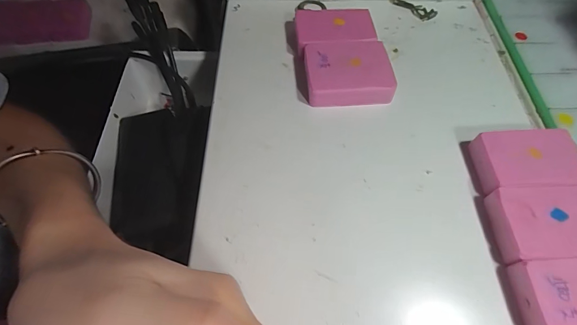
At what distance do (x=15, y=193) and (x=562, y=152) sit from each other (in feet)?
1.110

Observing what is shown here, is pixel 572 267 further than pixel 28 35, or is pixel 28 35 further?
pixel 28 35

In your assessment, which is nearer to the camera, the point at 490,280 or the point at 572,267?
the point at 572,267

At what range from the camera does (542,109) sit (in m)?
0.247

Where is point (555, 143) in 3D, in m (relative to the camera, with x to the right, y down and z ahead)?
(0.186, -0.013, 0.210)

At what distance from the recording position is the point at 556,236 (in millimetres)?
179

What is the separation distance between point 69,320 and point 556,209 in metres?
0.248

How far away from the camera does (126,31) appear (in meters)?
0.473

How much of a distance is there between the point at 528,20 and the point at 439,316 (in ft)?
1.780

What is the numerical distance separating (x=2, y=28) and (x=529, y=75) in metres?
0.632

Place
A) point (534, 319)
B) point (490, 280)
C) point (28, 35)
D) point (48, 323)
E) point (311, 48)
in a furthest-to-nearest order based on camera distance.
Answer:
point (490, 280) > point (28, 35) > point (311, 48) > point (534, 319) > point (48, 323)

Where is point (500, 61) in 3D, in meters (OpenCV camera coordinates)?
(0.200, -0.095, 0.288)

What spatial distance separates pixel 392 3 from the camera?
1.053 ft

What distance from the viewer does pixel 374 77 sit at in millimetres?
240

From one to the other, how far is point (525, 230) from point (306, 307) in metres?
0.596

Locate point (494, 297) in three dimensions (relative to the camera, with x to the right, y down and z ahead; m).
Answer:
(0.376, 0.246, 0.557)

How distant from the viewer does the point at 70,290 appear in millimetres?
105

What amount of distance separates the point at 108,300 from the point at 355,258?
2.069 ft

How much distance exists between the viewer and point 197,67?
0.348 m

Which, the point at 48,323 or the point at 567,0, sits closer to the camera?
the point at 48,323

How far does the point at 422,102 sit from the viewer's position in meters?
0.427

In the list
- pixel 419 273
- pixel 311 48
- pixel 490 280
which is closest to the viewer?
pixel 311 48

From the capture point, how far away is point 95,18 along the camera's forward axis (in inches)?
18.74
